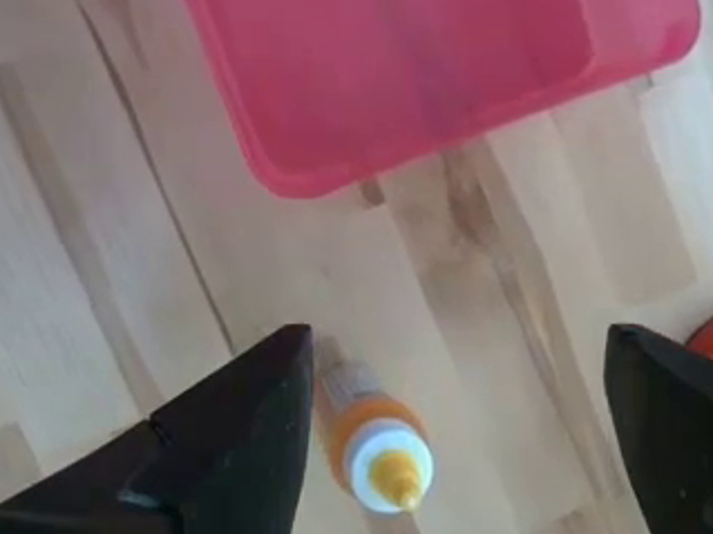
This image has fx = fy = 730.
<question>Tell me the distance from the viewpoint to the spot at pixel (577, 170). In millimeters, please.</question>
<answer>Close to 337mm.</answer>
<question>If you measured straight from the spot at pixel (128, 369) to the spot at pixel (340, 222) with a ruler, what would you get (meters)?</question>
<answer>It's about 0.108m.</answer>
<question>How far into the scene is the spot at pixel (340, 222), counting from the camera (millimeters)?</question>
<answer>Close to 321mm.</answer>
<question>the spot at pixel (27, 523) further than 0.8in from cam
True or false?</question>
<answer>true</answer>
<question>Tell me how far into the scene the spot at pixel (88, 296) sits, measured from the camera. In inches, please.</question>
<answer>12.1in, roughly.</answer>
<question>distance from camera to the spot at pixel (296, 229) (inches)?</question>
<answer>It's roughly 12.5in from the lens.</answer>
